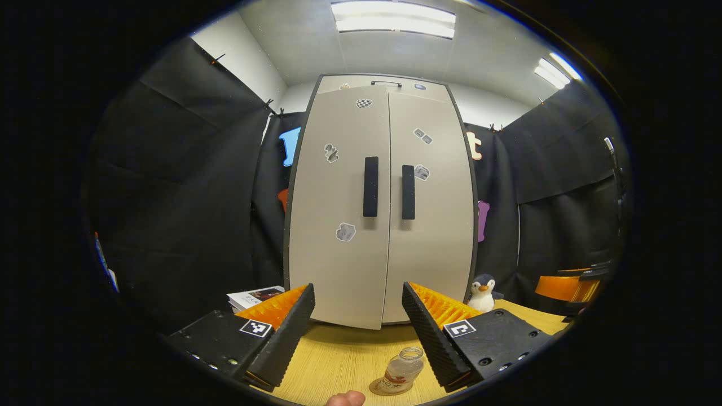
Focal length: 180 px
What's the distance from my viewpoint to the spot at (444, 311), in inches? ~3.5 inches
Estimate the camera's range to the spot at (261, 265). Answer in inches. ~26.7 inches
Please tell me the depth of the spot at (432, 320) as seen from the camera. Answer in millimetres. ~79 millimetres
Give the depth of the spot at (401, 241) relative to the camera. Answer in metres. ~0.309 metres
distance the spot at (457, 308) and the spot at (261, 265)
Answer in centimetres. ~81.8 centimetres
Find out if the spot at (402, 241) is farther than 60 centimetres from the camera no
